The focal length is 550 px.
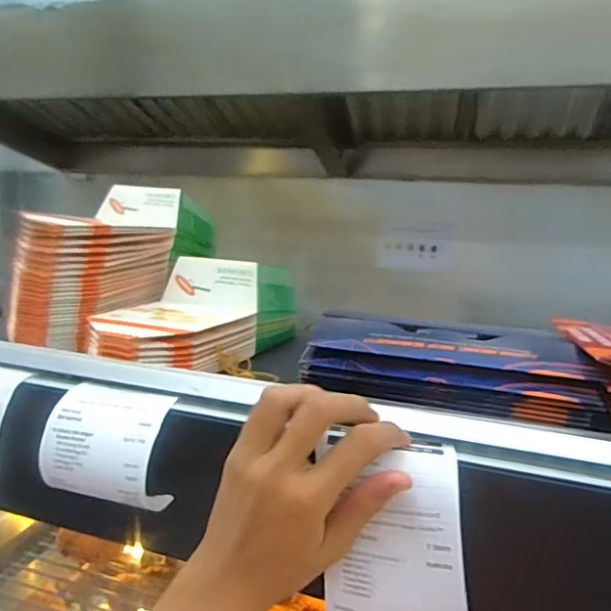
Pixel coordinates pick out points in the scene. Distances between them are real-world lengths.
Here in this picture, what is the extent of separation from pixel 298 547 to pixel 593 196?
2.530 metres

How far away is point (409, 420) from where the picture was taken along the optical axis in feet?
1.113

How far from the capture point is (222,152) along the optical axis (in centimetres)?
277.1

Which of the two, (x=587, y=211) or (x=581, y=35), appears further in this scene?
(x=587, y=211)

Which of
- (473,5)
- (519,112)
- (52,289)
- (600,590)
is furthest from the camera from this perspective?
(519,112)

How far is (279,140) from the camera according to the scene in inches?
101.06

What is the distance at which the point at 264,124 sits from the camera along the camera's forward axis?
2.495 metres

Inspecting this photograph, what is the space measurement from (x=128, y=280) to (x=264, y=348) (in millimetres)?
146

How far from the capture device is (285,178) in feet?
9.156

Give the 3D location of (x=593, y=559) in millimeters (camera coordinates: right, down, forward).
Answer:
(266, 239, 540)

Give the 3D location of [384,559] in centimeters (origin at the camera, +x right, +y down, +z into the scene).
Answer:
(4.2, 14.1, 30.8)

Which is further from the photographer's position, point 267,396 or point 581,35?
point 581,35

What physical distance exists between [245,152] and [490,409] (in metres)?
2.569

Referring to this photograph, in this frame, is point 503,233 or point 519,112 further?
point 503,233

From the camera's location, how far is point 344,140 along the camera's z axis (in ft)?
8.008

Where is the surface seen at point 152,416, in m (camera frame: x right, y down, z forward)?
(-0.099, 0.072, 0.345)

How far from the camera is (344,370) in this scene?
0.361 meters

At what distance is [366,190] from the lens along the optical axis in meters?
2.642

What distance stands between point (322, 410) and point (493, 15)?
72.50 inches

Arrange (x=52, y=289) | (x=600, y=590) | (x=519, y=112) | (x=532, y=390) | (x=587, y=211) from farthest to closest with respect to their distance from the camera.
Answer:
(x=587, y=211) > (x=519, y=112) > (x=600, y=590) > (x=52, y=289) > (x=532, y=390)

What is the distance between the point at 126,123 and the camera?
2.487 meters

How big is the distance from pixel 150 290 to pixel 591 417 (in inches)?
15.88

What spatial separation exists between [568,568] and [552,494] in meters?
0.068
